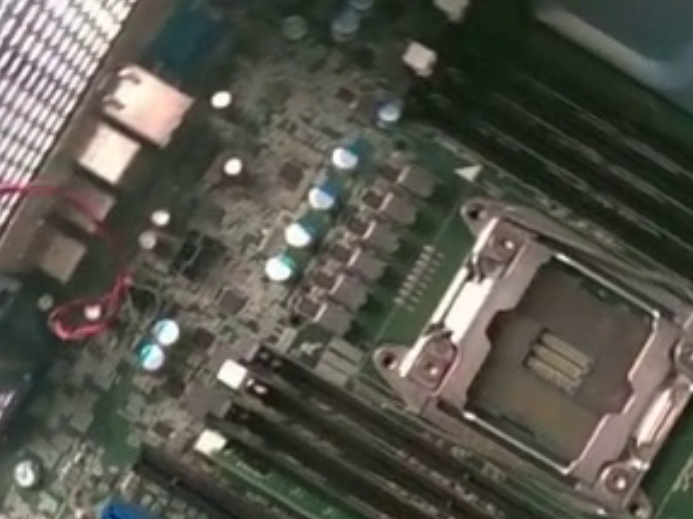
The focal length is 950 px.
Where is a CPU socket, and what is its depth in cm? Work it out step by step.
Location: (568, 356)
Edges: (447, 292), (674, 421)
Size in the image = √((674 - 447)² + (421 - 292)²) = 261 px
Real size ≈ 8.4 cm
Distance from the camera = focal length × real size / size in the image = 950 × 8.4 / 261 = 30.6 cm
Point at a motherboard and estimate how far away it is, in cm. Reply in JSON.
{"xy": [498, 368], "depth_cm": 31.0}
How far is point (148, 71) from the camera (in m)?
0.301
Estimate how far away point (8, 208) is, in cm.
27.6
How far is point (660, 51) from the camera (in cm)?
29.2
